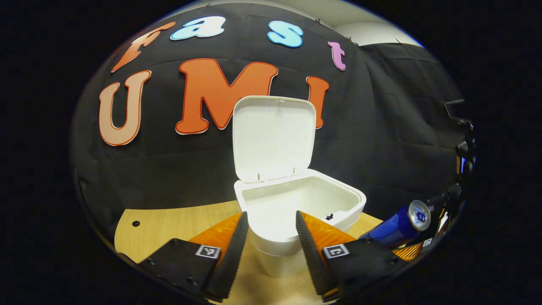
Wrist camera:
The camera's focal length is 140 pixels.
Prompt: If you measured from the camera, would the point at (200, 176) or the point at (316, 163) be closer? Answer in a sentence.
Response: The point at (200, 176) sits closer.

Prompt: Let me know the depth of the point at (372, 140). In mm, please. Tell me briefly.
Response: Close to 769mm.

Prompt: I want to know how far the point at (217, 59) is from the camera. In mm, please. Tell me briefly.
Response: 358mm, roughly.

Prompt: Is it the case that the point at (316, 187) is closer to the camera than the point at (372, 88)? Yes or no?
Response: yes

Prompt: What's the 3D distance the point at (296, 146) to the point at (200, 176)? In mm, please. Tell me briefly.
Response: 399mm or so.

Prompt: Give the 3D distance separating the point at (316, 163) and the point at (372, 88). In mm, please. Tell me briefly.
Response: Close to 841mm.

